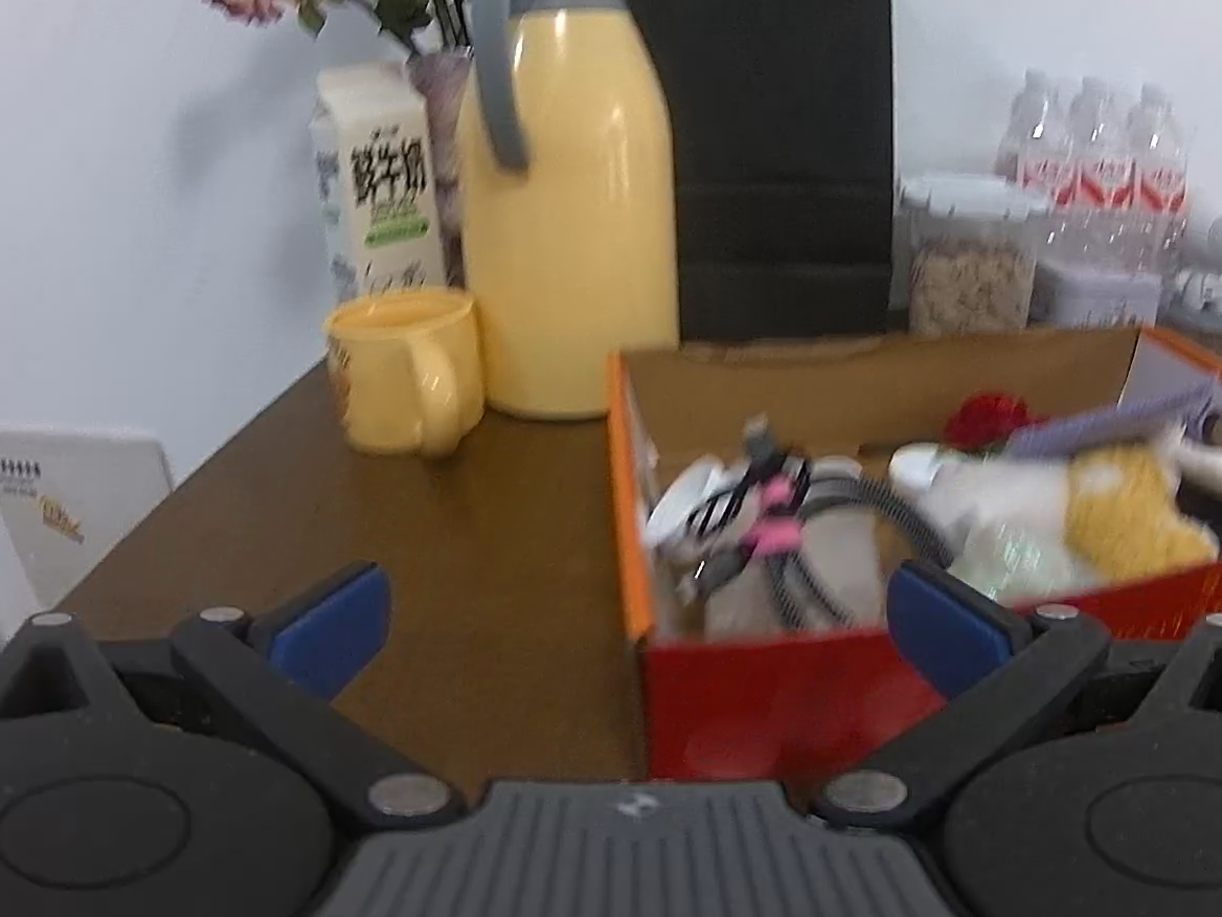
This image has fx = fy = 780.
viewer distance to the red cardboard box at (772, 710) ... 20 cm
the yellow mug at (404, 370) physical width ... 9 cm
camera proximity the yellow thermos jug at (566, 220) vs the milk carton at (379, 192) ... the yellow thermos jug
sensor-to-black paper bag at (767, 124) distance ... 56 cm
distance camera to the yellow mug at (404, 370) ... 43 cm
